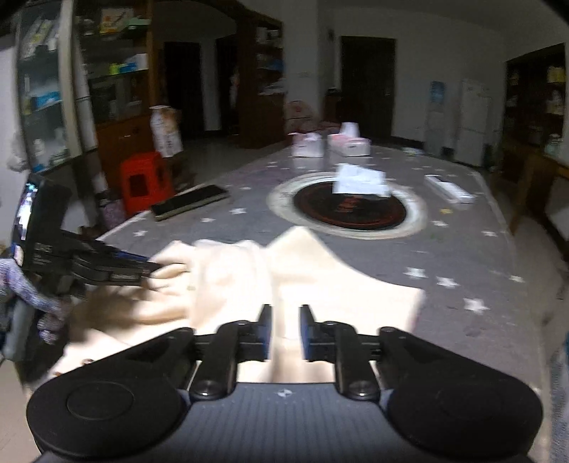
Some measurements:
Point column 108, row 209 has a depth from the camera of 1556 mm.
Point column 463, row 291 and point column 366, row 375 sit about 303 mm from each other.
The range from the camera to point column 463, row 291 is 279 mm.
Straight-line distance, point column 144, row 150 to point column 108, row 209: 692 mm.
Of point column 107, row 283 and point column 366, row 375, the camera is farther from point column 107, row 283.
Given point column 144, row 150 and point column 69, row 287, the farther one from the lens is point column 144, row 150.
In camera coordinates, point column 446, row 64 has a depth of 3024 mm.
